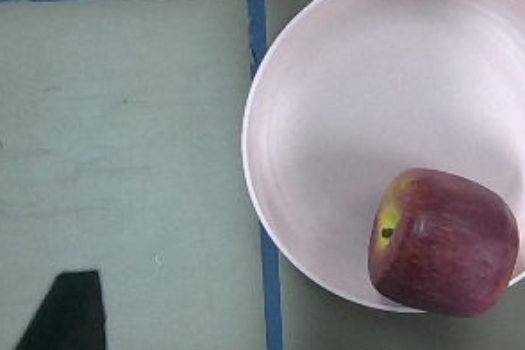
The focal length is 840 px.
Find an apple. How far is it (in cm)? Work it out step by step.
Pixel: (443, 238)
Opposite edges: (374, 226), (514, 261)
Apparent size = √((514 − 374)² + (261 − 226)²) = 144 px
Real size ≈ 7.5 cm
Depth = focal length × real size / apparent size = 840 × 7.5 / 144 = 43.8 cm
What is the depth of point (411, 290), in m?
0.423
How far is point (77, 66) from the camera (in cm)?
47.4
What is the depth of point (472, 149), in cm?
48.5
